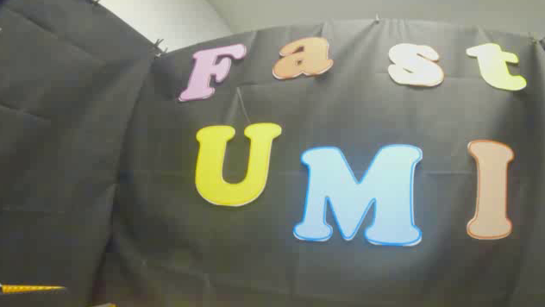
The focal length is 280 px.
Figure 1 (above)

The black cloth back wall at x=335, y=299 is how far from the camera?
63.4 cm.
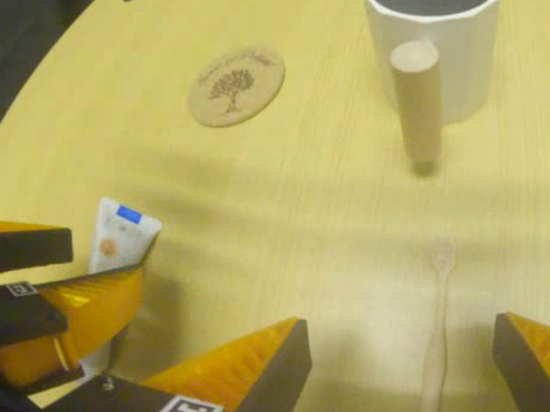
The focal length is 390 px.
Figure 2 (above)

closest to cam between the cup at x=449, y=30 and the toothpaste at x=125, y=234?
It looks like the cup is nearer.
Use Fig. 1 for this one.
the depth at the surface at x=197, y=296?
Maybe 79.5 cm.
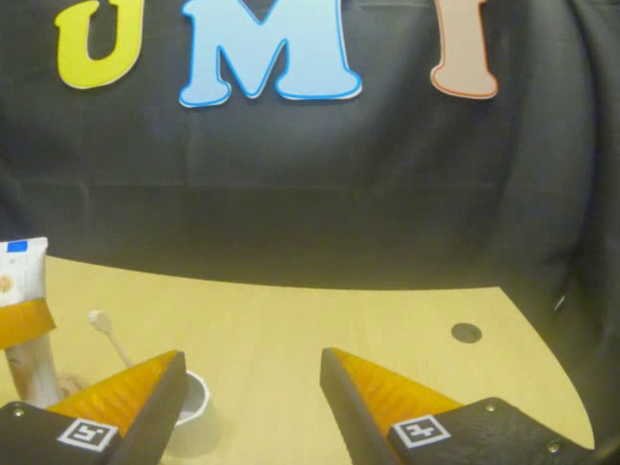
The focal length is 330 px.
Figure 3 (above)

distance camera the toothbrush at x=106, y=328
That's 19.9 cm.
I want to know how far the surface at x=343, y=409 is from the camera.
The depth is 10.9 cm.
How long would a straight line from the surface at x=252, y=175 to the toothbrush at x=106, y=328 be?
Looks like 43.9 cm.
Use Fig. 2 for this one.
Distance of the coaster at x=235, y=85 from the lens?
Looks like 32.0 cm.
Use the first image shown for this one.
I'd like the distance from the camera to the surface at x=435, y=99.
It's 76.3 cm away.
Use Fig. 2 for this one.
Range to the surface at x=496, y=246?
19.6 cm.
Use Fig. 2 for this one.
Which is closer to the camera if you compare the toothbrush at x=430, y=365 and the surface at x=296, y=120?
Should be the toothbrush at x=430, y=365.
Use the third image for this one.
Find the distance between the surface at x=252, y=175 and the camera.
About 58.2 cm from the camera.
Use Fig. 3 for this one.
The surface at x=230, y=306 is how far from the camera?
Roughly 52.4 cm from the viewpoint.
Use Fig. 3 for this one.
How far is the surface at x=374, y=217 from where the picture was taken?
The depth is 58.8 cm.
